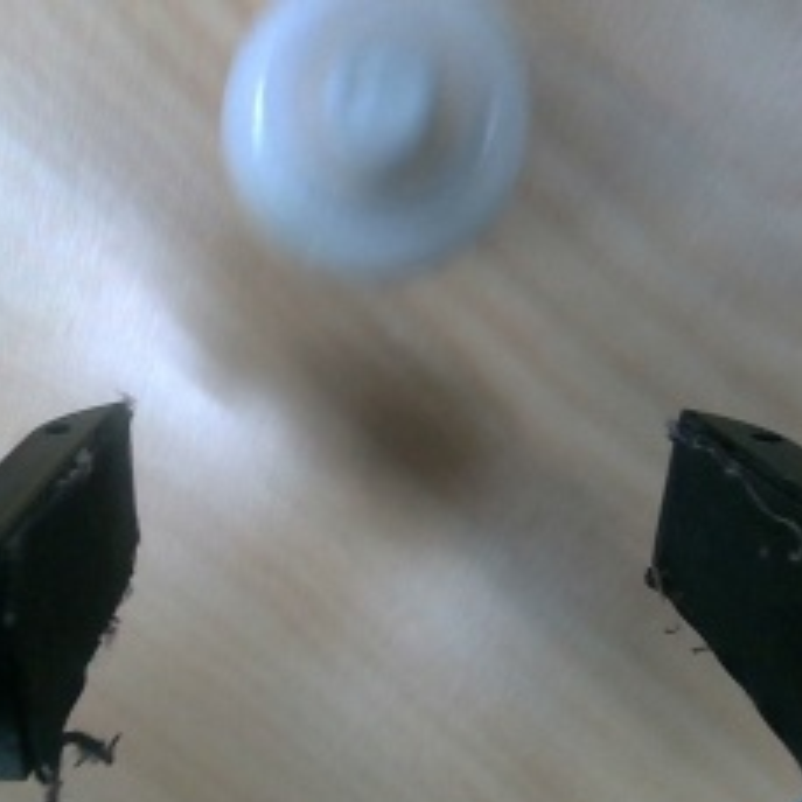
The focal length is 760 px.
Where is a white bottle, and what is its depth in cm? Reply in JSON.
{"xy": [376, 96], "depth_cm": 12.0}
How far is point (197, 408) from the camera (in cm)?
13.7
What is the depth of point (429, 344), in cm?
13.2
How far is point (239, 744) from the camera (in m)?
0.160
